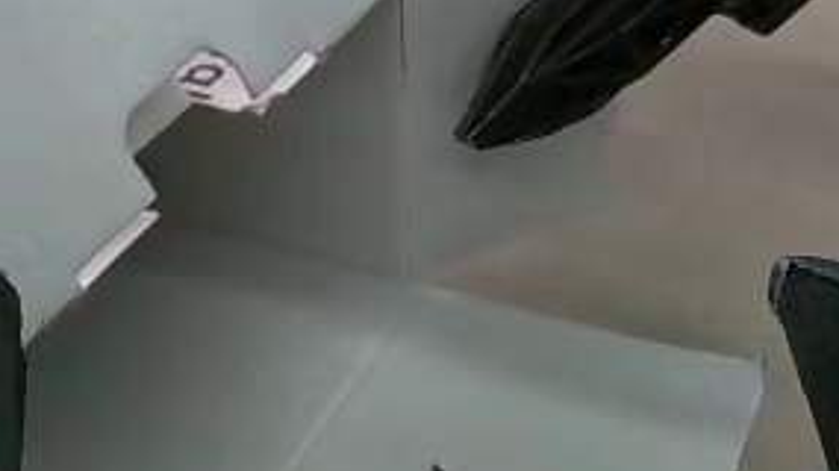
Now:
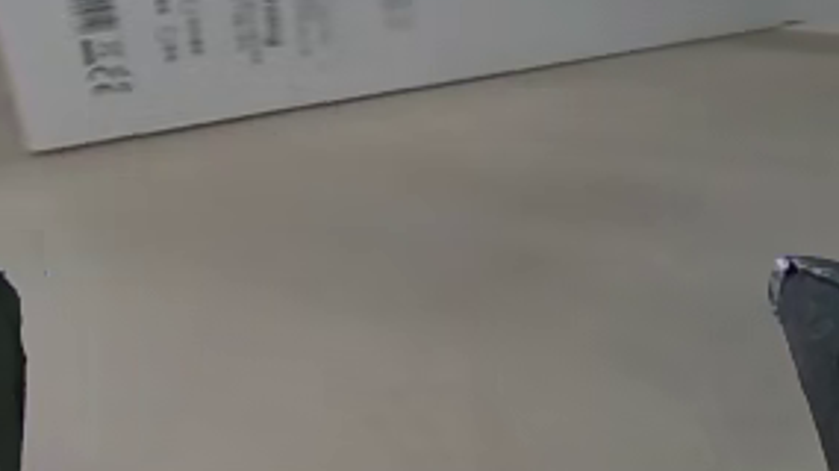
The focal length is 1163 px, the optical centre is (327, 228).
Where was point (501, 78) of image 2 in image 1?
hidden
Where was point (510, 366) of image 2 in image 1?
[453, 272]
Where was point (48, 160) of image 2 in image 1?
hidden
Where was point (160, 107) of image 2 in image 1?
hidden
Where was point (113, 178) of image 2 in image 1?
hidden
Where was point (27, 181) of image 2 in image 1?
hidden
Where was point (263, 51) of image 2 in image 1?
out of view
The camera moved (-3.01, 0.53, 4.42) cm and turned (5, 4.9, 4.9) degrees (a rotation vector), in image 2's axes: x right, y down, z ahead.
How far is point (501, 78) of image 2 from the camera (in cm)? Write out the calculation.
In image 1: hidden, so can't triangulate
Depth by eye: about 36.4 cm
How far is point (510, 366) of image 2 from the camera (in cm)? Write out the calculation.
In image 1: (453, 272)
Lens distortion: small
Corrected for the turn = (453, 272) rotated by (-5, -4.9, -4.9) degrees = (361, 367)
Disparity in x = 361 - 510 = -149 px
Pixels from centre = 361 - 327 = 34 px
Depth = (focal length * move right - pixels from centre * move ahead) / disparity = (1163 * (-3.01) - 34 * 4.42) / (-149) = (-3500.63 - 150.28) / (-149) = -3650.91 / (-149) = 24.5 cm
